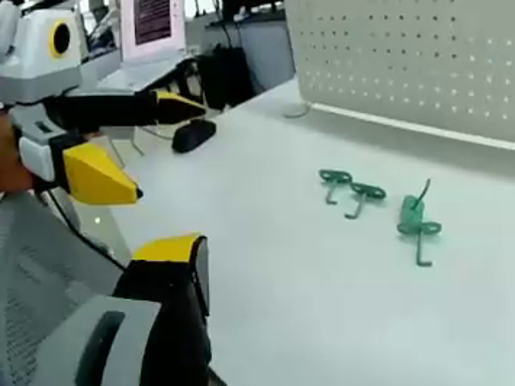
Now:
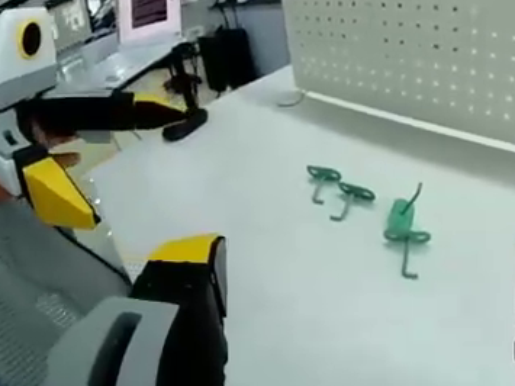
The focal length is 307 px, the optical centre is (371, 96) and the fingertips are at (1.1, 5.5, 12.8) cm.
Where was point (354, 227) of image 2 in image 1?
[367, 223]
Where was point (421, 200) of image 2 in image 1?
[430, 195]
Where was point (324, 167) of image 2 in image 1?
[335, 170]
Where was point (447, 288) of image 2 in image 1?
[459, 279]
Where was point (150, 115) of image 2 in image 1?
[172, 112]
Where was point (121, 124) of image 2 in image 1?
[144, 120]
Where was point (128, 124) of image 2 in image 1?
[150, 120]
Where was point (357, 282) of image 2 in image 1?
[373, 274]
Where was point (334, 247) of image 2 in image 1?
[348, 244]
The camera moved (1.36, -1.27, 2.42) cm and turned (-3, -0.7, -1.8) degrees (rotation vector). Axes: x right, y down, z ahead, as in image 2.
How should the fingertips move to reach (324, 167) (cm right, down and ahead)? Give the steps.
Match in image 1: (335, 170)
Lens distortion: small
With the camera's turn undone = (335, 170) rotated by (3, 0.7, 1.8) degrees = (337, 152)
Parallax in y = 152 - 167 = -15 px
Pixels from centre = 152 - 96 = 56 px
Depth = (focal length × move down - pixels from centre × move ahead) / parallax = (307 × (-1.27) - 56 × 2.42) / (-15) = (-389.89 - 135.52) / (-15) = -525.41 / (-15) = 35.0 cm
Right of the camera ≈ -5.6 cm
Down from the camera ≈ 8.3 cm
Offset = (right, down, depth) - fingertips = (-5.6, 8.3, 35.0) - (1.1, 5.5, 12.8) = (-6.7, 2.8, 22.2) cm
Between the fingers? no
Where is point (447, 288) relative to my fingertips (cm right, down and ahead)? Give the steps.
Match in image 1: (459, 279)
Lens distortion: too large to triangulate
Depth ≈ 21.9 cm
Right of the camera ≈ 6.4 cm
Down from the camera ≈ 16.3 cm
Offset = (right, down, depth) - fingertips = (6.4, 16.3, 21.9) - (1.1, 5.5, 12.8) = (5.3, 10.8, 9.1) cm
Between the fingers? no
